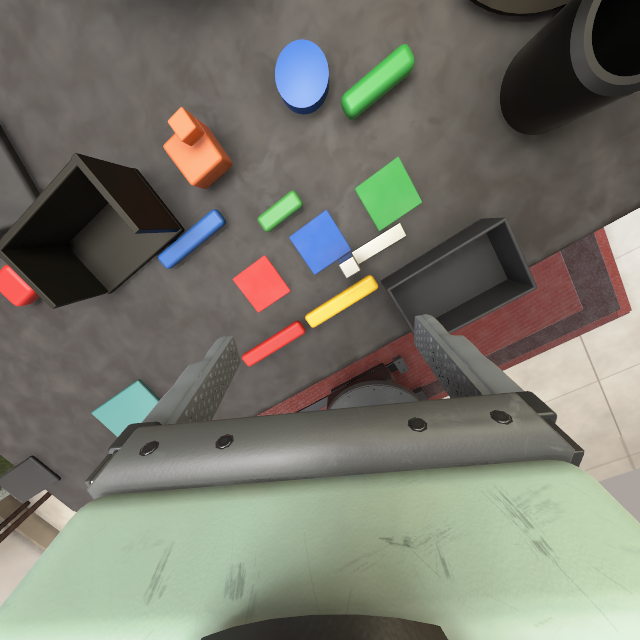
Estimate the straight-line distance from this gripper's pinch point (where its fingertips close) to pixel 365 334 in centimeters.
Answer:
22.8

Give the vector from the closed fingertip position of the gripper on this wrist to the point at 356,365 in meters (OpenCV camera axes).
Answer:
(0.162, 0.193, 1.015)

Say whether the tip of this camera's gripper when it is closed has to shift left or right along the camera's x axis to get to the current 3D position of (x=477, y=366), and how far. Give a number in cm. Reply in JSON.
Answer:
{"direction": "right", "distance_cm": 6.0}

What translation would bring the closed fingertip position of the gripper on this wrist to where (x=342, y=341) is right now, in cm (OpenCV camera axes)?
(3.1, 2.0, 22.5)

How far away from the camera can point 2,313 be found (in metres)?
0.417

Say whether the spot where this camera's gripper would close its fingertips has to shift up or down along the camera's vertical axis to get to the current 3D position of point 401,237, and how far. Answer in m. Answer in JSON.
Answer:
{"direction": "up", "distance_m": 0.116}

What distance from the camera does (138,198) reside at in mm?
297

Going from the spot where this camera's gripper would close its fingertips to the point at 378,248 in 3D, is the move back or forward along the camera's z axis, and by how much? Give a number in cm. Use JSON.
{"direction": "forward", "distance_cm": 17.0}

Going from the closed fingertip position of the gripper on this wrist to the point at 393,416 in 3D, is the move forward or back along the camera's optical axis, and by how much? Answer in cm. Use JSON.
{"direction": "back", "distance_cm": 9.4}

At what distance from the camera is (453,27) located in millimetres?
262

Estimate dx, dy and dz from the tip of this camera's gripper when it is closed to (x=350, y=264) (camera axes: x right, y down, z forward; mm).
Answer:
(32, -76, 136)

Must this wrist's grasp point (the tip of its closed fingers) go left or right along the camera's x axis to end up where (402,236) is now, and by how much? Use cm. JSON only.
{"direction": "right", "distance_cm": 10.1}

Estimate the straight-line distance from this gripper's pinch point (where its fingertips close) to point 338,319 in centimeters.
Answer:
21.5

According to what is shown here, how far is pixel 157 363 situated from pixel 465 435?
1.560 ft

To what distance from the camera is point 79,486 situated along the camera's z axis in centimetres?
54.8

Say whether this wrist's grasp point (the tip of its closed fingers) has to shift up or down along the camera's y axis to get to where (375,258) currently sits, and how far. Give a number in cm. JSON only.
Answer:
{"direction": "up", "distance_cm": 9.4}

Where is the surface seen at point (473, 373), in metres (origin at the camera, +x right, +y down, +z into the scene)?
(0.060, 0.021, 0.102)

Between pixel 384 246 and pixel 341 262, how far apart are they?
71mm

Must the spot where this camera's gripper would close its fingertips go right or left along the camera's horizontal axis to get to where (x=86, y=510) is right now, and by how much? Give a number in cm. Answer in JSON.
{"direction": "left", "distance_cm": 5.2}
